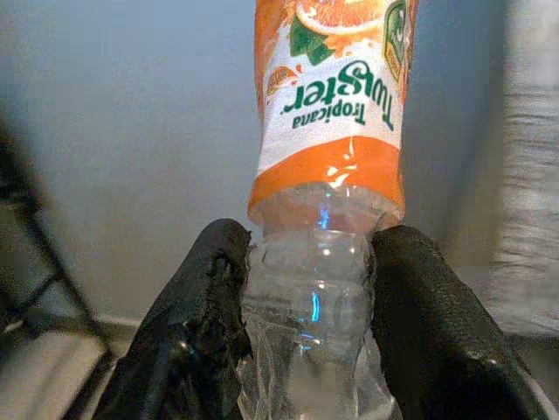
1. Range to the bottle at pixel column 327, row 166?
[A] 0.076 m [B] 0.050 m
[A] 0.076 m
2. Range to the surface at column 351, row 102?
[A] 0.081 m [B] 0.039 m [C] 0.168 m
[A] 0.081 m
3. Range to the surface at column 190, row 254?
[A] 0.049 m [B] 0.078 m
[B] 0.078 m
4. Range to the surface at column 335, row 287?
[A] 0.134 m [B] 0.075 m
[B] 0.075 m
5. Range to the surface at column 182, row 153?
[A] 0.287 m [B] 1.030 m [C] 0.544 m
[C] 0.544 m
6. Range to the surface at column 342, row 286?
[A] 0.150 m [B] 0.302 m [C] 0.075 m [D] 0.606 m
[C] 0.075 m
